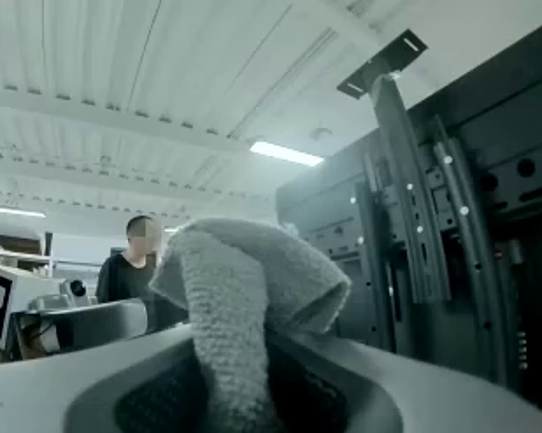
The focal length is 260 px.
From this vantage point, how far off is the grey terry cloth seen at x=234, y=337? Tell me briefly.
I'd estimate 0.08m.
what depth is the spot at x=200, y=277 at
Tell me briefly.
About 0.09m from the camera.
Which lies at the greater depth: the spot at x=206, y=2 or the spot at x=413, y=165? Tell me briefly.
The spot at x=206, y=2 lies farther out.
